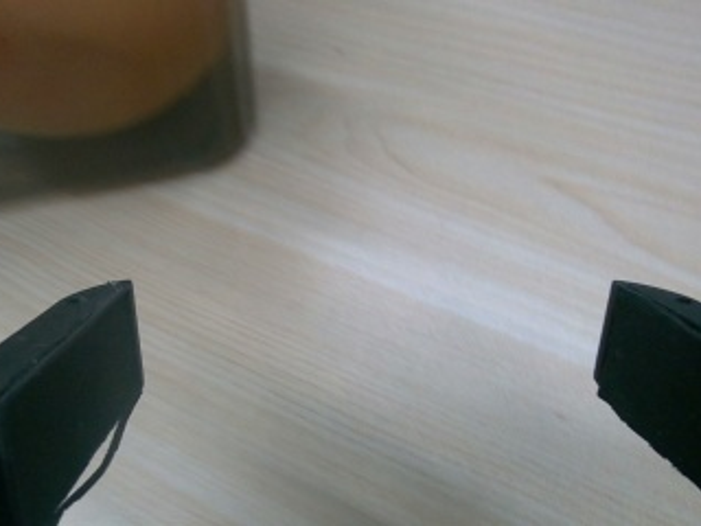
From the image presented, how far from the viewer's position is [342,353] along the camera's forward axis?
14.8cm

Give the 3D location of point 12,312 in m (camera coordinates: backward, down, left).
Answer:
(-0.153, 0.017, 0.113)

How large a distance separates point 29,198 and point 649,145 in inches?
9.73

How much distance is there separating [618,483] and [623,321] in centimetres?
7.4

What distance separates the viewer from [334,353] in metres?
0.15

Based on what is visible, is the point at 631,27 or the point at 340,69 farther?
the point at 631,27

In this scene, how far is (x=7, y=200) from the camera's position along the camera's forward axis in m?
0.18

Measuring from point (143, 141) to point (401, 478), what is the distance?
6.32 inches

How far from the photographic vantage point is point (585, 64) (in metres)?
0.23

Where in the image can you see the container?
(27, 141)

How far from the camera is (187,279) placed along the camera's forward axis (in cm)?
16.0

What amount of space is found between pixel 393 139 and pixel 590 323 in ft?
0.33

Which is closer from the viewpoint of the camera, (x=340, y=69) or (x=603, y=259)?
(x=603, y=259)

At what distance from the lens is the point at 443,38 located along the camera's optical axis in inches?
9.23

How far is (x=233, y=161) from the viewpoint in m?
0.19

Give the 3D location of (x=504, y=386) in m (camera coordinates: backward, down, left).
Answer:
(-0.145, 0.037, -0.046)

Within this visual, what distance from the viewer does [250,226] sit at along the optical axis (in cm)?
17.3

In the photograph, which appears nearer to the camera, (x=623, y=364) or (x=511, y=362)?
(x=623, y=364)
